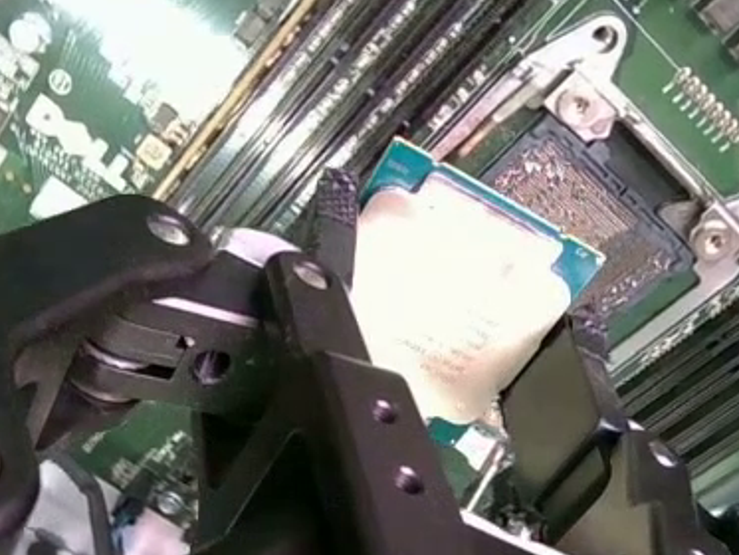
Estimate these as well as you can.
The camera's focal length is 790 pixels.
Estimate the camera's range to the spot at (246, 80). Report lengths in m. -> 0.178 m
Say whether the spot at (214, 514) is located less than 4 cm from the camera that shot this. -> no
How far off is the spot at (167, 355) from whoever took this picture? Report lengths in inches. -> 4.0 in
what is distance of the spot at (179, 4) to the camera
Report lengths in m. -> 0.173 m
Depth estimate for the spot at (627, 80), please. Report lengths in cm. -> 17.1 cm
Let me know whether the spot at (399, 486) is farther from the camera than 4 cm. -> yes
